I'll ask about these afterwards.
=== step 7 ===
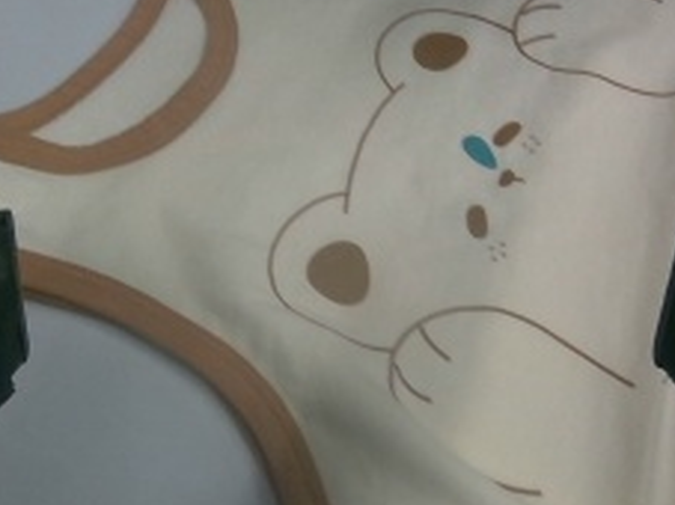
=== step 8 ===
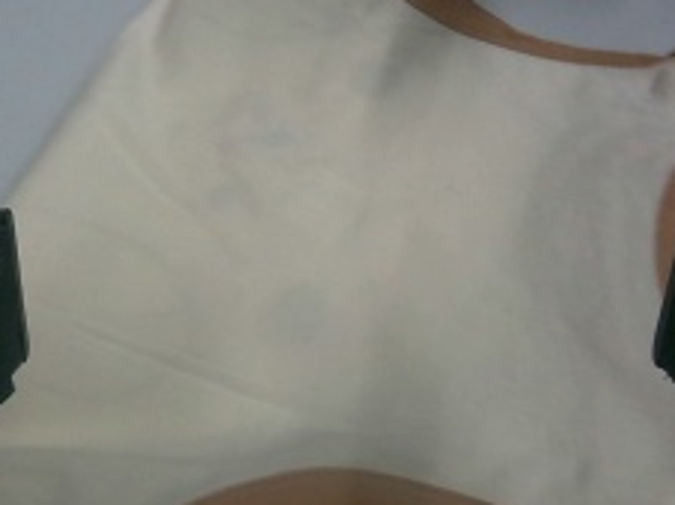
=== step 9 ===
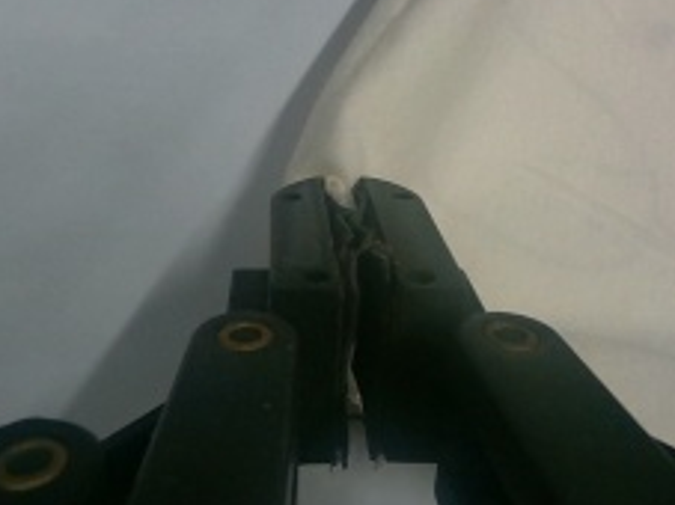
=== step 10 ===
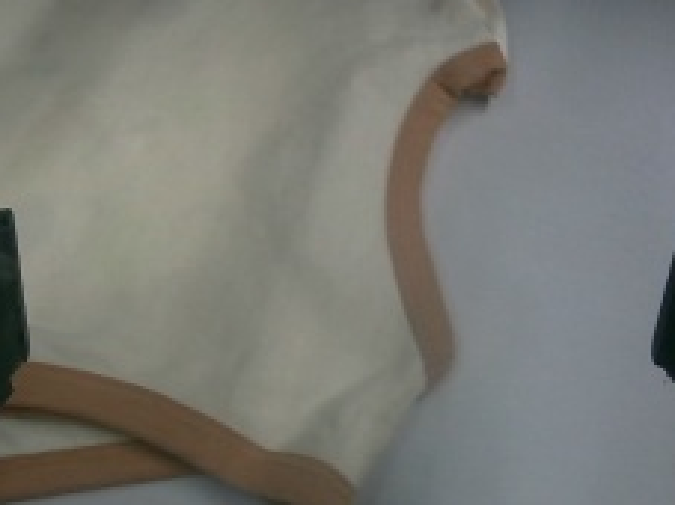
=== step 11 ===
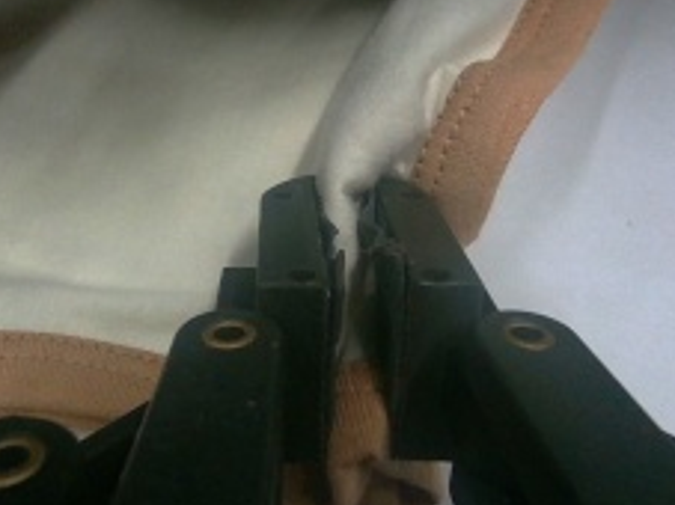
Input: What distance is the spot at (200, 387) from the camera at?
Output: 2.5 inches
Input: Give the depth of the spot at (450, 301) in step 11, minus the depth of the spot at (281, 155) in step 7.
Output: -6.0 inches
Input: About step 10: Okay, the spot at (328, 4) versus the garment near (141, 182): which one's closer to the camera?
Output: The garment near (141, 182)
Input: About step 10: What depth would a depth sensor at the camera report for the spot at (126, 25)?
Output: 9.6 inches
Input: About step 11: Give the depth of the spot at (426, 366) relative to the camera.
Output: 3.1 inches
